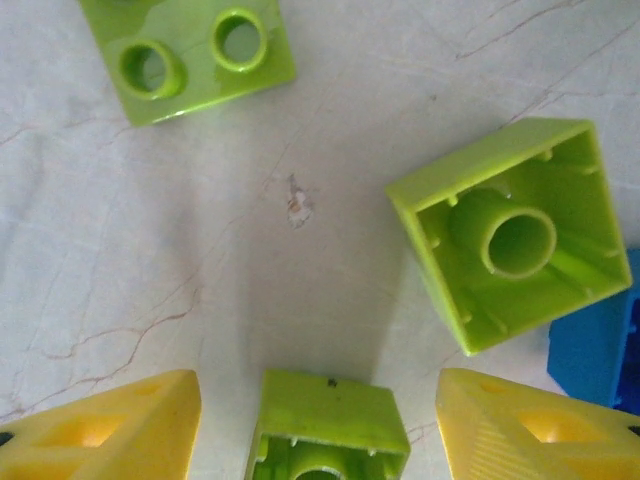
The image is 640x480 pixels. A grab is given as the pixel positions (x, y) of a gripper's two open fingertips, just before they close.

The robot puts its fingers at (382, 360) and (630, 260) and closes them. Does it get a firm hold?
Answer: No

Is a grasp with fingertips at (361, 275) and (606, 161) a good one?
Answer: Yes

